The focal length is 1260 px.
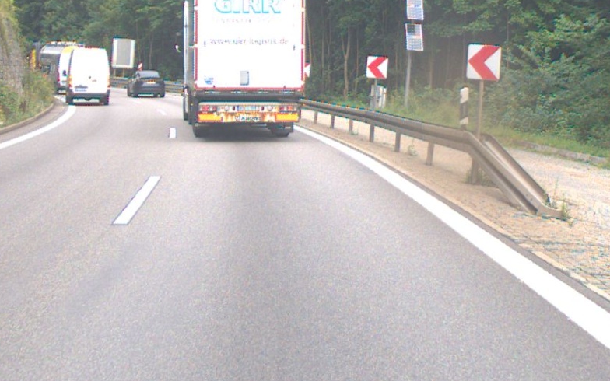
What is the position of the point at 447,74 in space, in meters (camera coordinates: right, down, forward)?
(8.29, -6.45, 72.68)

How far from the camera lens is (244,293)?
9.16 metres

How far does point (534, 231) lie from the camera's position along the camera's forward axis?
13131 mm

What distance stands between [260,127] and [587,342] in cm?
2282

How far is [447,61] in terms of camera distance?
2852 inches

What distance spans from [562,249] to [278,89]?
16.9 metres

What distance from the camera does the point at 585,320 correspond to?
8181 millimetres

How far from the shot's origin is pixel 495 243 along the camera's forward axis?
11.9 m

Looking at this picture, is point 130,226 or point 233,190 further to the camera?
point 233,190

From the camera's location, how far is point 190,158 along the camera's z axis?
932 inches

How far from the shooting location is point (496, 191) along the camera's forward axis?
59.1ft

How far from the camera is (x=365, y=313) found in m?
8.31

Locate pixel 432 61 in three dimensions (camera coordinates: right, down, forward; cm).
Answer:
(726, -702, 7129)

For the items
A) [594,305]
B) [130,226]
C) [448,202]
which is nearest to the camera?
[594,305]

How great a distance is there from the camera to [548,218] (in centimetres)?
1443

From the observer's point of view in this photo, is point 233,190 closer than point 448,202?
No

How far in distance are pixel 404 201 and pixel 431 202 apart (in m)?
0.33

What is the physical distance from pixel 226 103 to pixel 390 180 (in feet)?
32.9

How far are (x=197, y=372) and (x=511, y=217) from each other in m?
8.14

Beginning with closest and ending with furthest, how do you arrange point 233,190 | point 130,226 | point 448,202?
1. point 130,226
2. point 448,202
3. point 233,190

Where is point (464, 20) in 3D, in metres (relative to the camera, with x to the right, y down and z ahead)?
(8.98, -9.07, 69.78)

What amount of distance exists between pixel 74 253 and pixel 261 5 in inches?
680
